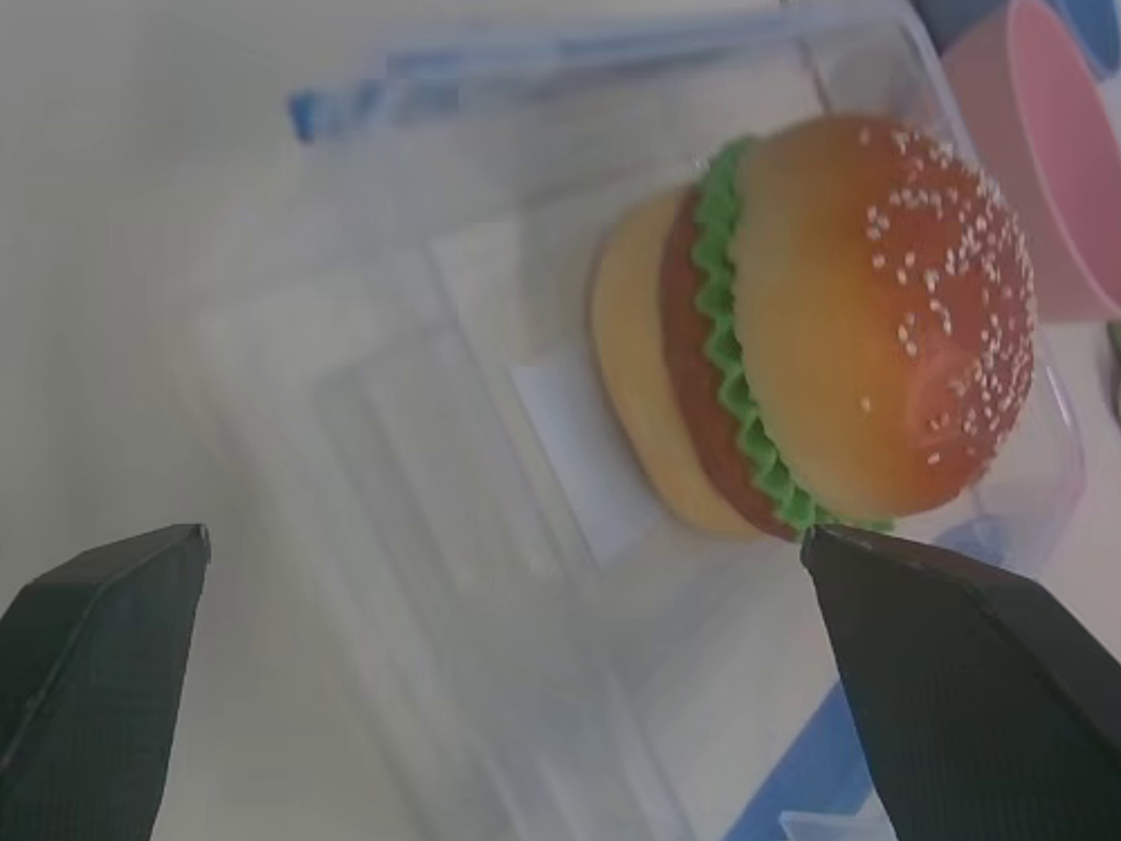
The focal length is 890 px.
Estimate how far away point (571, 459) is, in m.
0.190
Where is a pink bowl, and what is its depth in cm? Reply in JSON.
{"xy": [1083, 270], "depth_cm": 29.3}
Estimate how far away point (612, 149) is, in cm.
21.8
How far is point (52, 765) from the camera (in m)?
0.062
